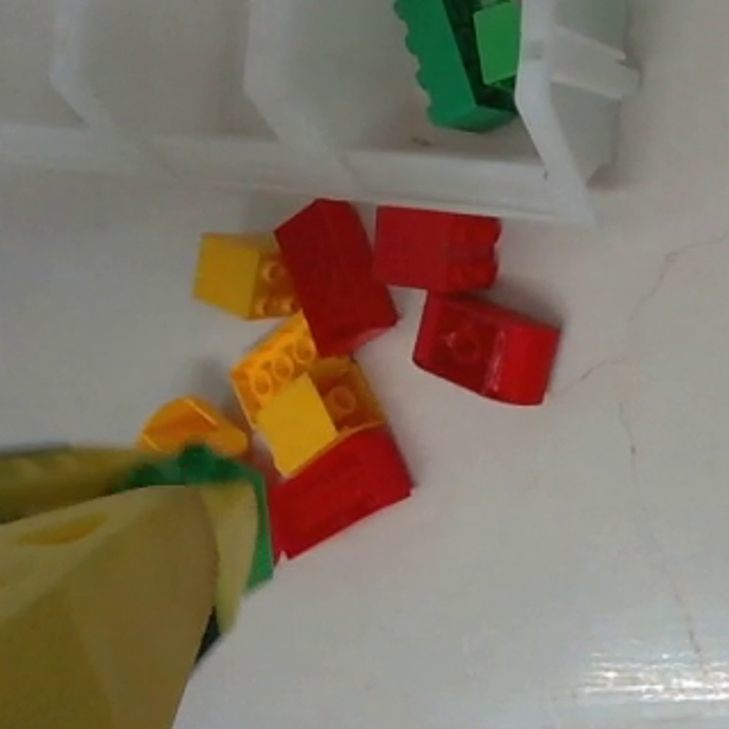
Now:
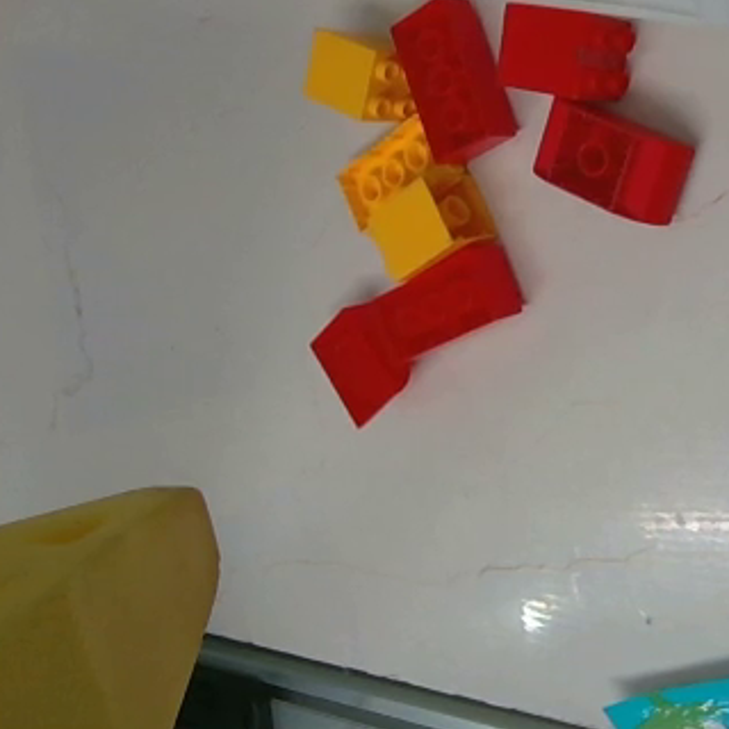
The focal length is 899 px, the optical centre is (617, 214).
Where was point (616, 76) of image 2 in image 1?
[484, 266]
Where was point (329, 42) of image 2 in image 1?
[216, 245]
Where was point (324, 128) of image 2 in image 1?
[217, 325]
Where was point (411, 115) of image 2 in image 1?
[296, 311]
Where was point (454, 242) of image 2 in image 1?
[340, 433]
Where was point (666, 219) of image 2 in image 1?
[537, 399]
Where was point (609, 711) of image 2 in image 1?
out of view
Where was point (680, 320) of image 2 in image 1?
[559, 494]
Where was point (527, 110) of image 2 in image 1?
[404, 302]
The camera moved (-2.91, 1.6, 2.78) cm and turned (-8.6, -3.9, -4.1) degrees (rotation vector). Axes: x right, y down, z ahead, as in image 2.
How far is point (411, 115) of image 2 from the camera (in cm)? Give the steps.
Same point in image 1: (296, 311)
Lens distortion: small
With the camera's turn undone = (296, 311) rotated by (8.6, 3.9, 4.1) degrees = (363, 155)
Shift in x = 363 − 411 = -48 px
Pixels from centre = 363 − 617 = -254 px
Depth = (focal length × move right − pixels from centre × move ahead) ÷ shift = (899 × (-2.91) − (-254) × 2.78) ÷ (-48) = (-2616.09 − (-706.12)) ÷ (-48) = -1909.97 ÷ (-48) = 39.8 cm
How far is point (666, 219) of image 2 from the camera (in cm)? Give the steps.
Same point in image 1: (537, 399)
Lens distortion: small
With the camera's turn undone = (537, 399) rotated by (8.6, 3.9, 4.1) degrees = (591, 257)
Shift in x = 591 − 666 = -75 px
Pixels from centre = 591 − 617 = -26 px
Depth = (focal length × move right − pixels from centre × move ahead) ÷ shift = (899 × (-2.91) − (-26) × 2.78) ÷ (-75) = (-2616.09 − (-72.28)) ÷ (-75) = -2543.81 ÷ (-75) = 33.9 cm
